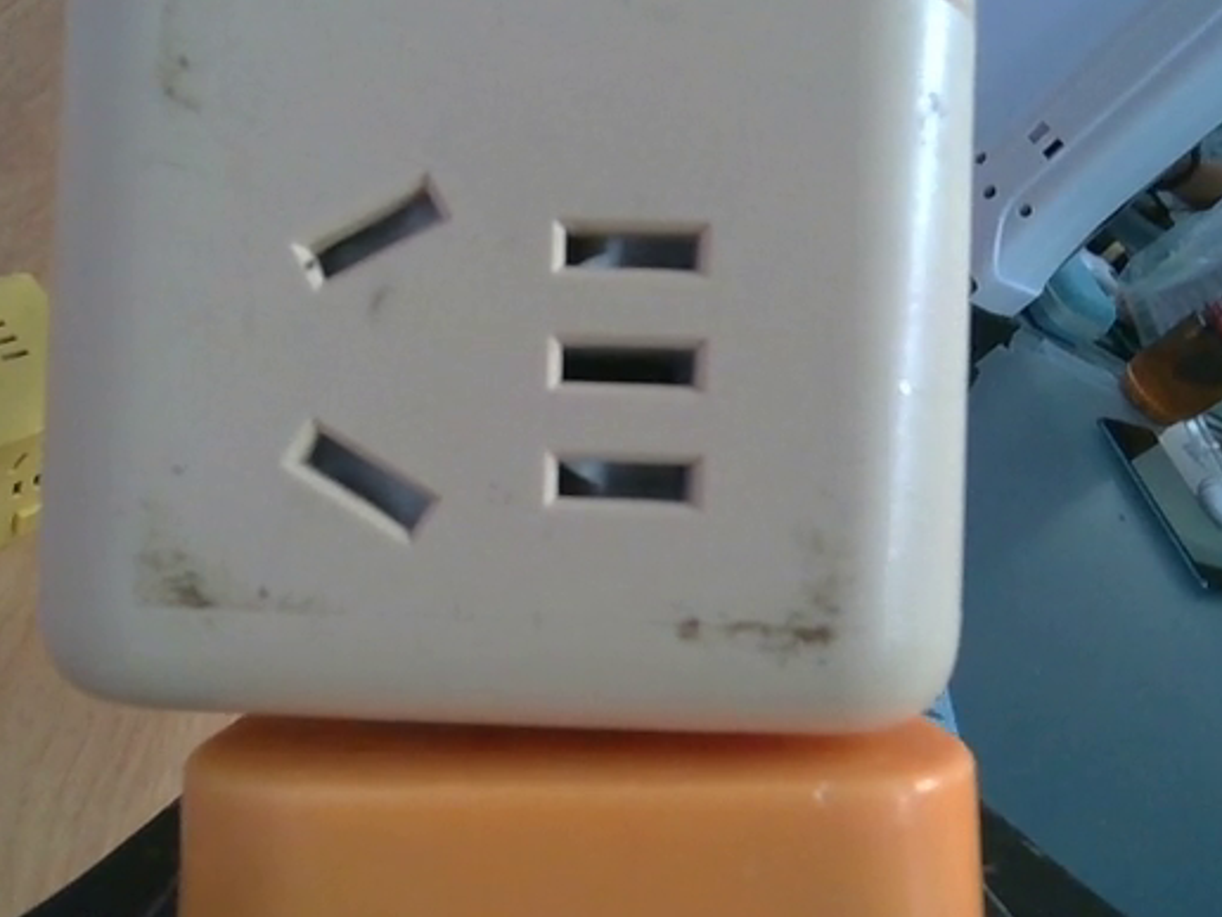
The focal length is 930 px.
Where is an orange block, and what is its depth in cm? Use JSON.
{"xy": [377, 868], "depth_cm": 5.5}
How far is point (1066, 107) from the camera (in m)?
0.403
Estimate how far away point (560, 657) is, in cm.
5.3
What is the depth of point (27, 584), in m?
0.296
